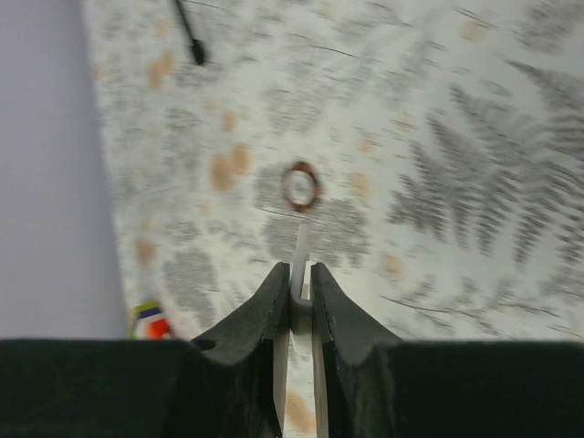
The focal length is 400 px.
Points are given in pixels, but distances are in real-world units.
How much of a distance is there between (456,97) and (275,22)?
16.6cm

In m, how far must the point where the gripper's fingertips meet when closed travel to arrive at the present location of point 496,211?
0.116

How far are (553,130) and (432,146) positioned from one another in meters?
0.060

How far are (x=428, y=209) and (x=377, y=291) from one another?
7.0 centimetres

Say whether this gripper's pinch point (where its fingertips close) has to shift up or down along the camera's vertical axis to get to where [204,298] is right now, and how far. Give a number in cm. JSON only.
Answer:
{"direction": "down", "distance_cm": 7.4}

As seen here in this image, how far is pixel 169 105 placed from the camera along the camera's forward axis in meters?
0.465

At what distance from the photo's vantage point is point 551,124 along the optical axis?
0.574 feet

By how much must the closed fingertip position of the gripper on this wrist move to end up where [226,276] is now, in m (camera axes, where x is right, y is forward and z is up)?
(-0.072, 0.271, -0.041)

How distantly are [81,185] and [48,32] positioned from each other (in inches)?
10.74

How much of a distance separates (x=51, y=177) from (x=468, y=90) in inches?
29.01

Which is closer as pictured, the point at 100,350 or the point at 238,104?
the point at 100,350

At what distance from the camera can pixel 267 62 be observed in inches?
12.60

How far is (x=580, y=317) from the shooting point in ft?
0.579

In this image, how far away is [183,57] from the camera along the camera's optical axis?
0.423m

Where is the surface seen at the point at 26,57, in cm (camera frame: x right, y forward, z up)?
(-45.5, 68.5, 27.7)

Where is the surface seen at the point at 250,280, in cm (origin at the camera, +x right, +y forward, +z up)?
(-4.0, 38.6, -6.0)

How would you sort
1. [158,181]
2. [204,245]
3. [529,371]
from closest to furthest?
[529,371] → [204,245] → [158,181]

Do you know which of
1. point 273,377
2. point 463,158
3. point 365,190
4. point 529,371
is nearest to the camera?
point 529,371

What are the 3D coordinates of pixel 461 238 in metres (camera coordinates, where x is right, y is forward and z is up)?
(0.094, 0.216, -0.011)

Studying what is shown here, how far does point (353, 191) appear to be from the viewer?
0.887 feet

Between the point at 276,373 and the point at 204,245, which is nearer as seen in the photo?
the point at 276,373

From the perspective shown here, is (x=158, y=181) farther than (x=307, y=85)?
Yes

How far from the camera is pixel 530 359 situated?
0.032m

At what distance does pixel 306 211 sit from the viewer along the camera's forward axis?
1.008 feet

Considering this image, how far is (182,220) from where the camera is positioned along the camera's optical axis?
48.1cm

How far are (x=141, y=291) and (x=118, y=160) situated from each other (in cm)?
21.1

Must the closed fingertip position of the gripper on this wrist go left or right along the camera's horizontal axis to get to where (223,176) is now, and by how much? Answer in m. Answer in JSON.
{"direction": "left", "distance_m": 0.072}
